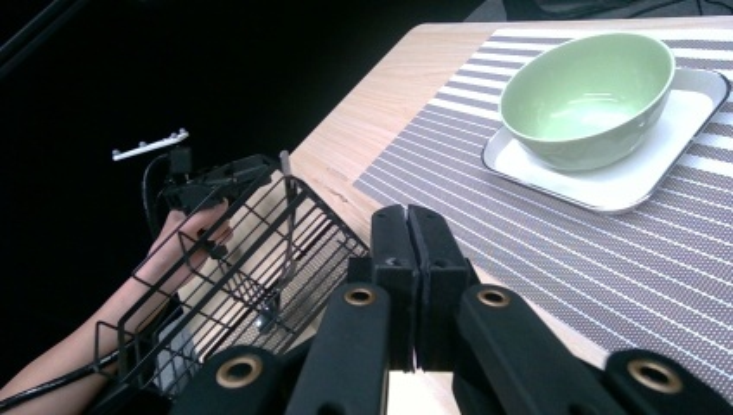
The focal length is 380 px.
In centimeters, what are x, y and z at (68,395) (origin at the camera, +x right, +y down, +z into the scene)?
(-33.3, 21.0, 41.8)

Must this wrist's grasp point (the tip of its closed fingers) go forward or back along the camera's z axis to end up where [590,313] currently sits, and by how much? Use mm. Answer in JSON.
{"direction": "forward", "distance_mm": 144}

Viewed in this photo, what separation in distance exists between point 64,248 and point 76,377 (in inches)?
33.43

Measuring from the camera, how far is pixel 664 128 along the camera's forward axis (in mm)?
305

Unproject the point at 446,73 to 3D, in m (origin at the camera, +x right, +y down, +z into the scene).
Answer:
(0.114, -0.188, 0.529)

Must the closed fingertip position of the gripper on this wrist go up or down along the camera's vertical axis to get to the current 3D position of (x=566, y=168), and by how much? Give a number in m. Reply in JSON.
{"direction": "up", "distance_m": 0.038}

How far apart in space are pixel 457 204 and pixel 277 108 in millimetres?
978

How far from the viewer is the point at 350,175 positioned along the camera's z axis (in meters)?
0.51

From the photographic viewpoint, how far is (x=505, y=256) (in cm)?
31.6

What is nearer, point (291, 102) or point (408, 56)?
point (408, 56)

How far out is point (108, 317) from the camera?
0.43 m

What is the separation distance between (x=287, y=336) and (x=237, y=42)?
0.96 meters

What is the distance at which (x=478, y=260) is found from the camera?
1.074 feet

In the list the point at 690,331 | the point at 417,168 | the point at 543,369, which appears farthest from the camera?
the point at 417,168

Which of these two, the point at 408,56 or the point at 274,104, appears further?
the point at 274,104

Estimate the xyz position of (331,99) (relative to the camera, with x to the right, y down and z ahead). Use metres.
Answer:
(-0.123, -0.379, 1.322)

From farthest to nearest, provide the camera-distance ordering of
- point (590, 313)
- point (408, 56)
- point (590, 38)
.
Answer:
point (408, 56), point (590, 38), point (590, 313)

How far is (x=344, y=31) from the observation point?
4.112ft

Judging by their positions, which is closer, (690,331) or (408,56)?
(690,331)

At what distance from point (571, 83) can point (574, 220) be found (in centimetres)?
13.0

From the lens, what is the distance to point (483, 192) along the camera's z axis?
367mm

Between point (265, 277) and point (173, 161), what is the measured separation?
0.18 meters

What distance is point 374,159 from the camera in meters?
0.50

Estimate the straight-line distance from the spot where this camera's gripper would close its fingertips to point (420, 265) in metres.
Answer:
0.03

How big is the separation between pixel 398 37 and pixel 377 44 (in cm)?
10.0

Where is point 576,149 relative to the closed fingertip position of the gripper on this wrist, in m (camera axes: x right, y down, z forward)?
(0.145, -0.049, 0.161)

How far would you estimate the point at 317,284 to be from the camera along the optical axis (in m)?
0.41
